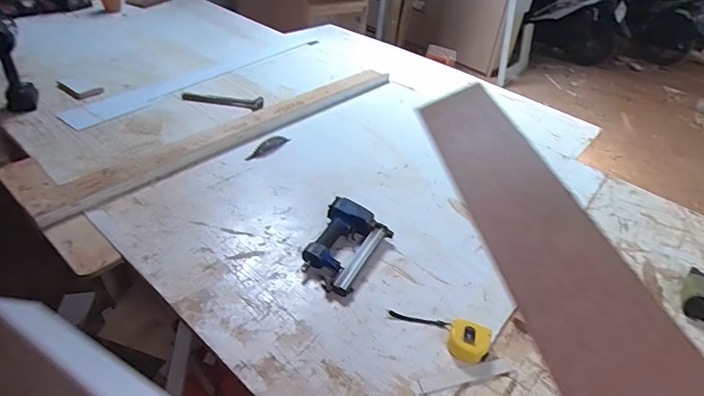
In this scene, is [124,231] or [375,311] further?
[124,231]

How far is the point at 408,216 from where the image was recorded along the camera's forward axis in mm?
1113

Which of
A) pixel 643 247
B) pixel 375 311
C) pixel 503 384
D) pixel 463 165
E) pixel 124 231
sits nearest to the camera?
pixel 463 165

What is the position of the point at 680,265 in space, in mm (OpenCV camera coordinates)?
(828, 169, 1067)

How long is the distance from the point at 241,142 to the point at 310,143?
21.3 cm

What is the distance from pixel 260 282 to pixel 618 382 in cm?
71.8

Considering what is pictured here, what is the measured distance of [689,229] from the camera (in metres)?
1.19

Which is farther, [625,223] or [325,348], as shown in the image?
[625,223]

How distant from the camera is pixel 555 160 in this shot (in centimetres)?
138.5

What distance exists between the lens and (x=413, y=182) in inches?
48.62

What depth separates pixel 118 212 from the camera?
107.3cm

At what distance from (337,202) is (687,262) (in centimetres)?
90.7

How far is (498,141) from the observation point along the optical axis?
50.4cm

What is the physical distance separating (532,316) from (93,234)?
3.384ft

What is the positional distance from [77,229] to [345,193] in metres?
0.67

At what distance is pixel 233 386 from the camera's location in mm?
1282

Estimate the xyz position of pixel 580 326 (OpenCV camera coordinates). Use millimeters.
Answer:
(176, 99, 325)

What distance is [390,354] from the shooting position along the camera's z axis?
793 mm

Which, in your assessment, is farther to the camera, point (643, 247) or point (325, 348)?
point (643, 247)

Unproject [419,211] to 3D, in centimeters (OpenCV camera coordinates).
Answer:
(18.1, 3.5, 113.4)

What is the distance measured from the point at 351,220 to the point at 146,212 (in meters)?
0.53

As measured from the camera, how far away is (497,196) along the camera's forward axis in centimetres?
46.0

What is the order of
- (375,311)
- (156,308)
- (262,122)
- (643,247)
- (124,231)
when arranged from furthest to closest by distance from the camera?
(156,308), (262,122), (643,247), (124,231), (375,311)
